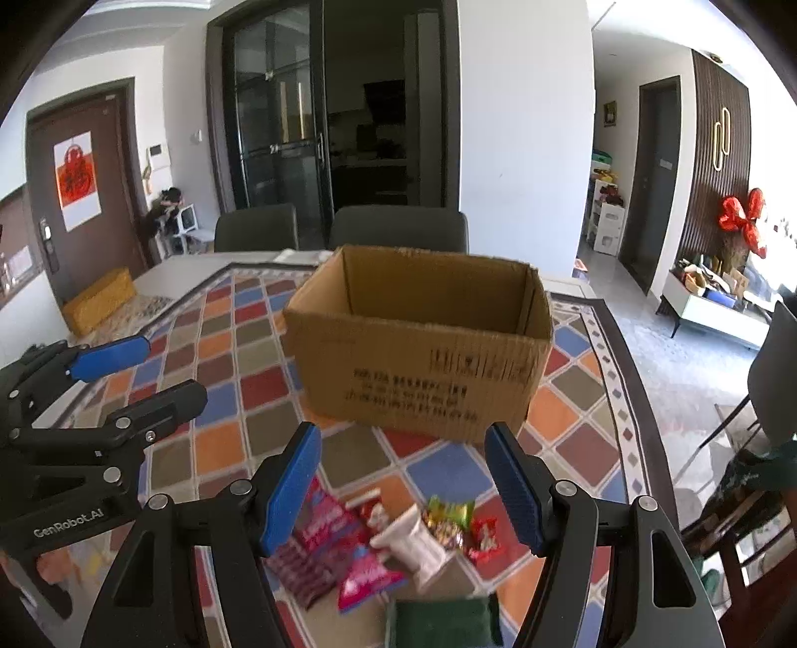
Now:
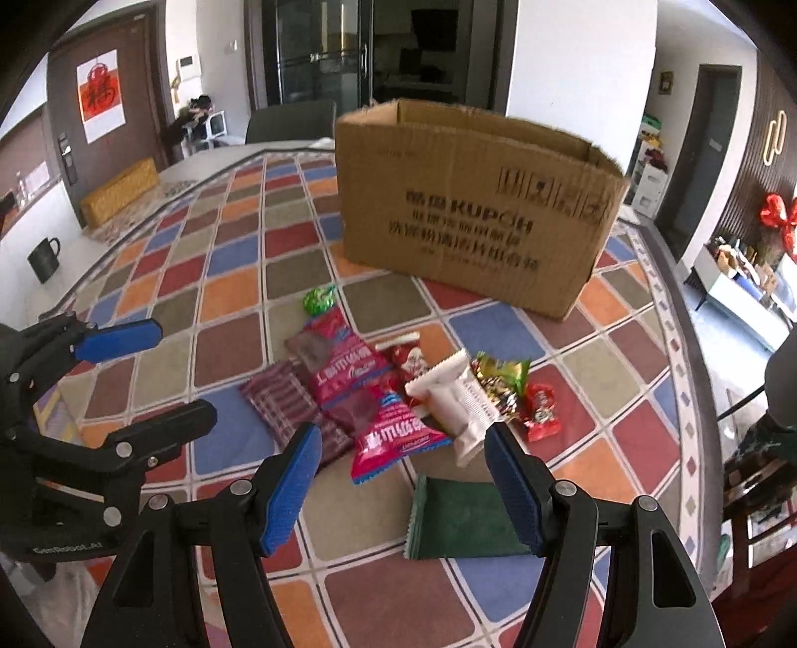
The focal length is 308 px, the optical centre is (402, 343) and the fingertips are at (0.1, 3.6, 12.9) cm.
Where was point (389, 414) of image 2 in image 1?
[359, 564]
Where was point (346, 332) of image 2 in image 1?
[321, 495]
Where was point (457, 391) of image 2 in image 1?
[409, 543]
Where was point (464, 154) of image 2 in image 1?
[396, 341]
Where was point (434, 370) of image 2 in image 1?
[392, 526]
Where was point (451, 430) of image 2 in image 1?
[408, 568]
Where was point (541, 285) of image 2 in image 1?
[484, 428]
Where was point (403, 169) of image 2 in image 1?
[346, 352]
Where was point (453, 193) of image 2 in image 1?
[393, 371]
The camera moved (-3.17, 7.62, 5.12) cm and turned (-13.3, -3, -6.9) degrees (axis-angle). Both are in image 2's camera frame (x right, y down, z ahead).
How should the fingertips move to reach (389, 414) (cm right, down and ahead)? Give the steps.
In image 1: (359, 564)
Lens distortion: too large to triangulate
Estimated depth ~ 17.2 cm
Right of the camera = (x - centre x) * depth / focal length = (389 - 402) * 17.2 / 308 = -0.7 cm
Down from the camera = (y - centre y) * depth / focal length = (414 - 343) * 17.2 / 308 = 4.0 cm
Offset = (right, down, depth) - fingertips = (-0.7, 4.0, 17.2) - (0.1, 3.6, 12.9) = (-0.8, 0.4, 4.3) cm
Between the fingers? no
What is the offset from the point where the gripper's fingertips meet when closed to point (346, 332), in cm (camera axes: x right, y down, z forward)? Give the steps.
In image 1: (321, 495)
Lens distortion: too large to triangulate
Estimated depth ~ 22.9 cm
Right of the camera = (x - centre x) * depth / focal length = (346 - 402) * 22.9 / 308 = -4.2 cm
Down from the camera = (y - centre y) * depth / focal length = (332 - 343) * 22.9 / 308 = -0.8 cm
Offset = (right, down, depth) - fingertips = (-4.2, -0.8, 22.9) - (0.1, 3.6, 12.9) = (-4.3, -4.4, 10.0) cm
Between the fingers? no
